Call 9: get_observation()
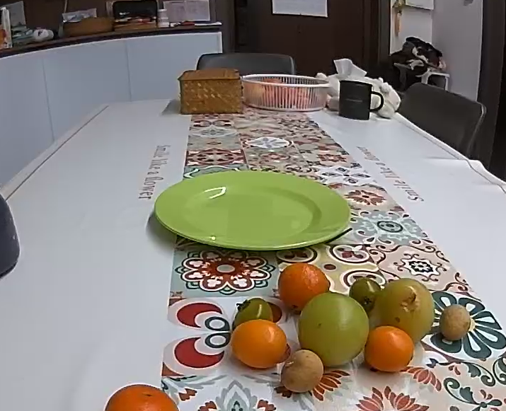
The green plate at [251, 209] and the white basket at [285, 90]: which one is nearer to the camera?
green plate

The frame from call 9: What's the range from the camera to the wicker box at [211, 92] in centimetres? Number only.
107.2

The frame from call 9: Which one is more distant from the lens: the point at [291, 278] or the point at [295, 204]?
point at [295, 204]

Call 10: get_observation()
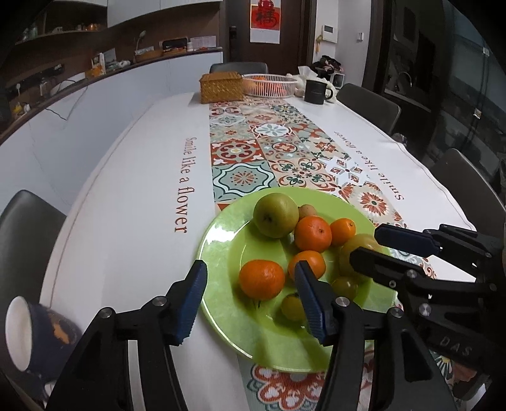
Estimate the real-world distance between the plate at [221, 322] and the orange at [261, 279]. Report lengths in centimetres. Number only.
5.1

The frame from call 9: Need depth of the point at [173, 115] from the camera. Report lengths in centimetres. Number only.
108.0

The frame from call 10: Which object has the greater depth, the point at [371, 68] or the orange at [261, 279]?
point at [371, 68]

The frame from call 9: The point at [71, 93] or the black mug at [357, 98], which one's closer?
black mug at [357, 98]

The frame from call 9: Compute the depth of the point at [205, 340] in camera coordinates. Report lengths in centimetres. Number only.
30.3

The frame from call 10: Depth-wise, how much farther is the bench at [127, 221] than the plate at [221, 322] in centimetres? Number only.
9.7

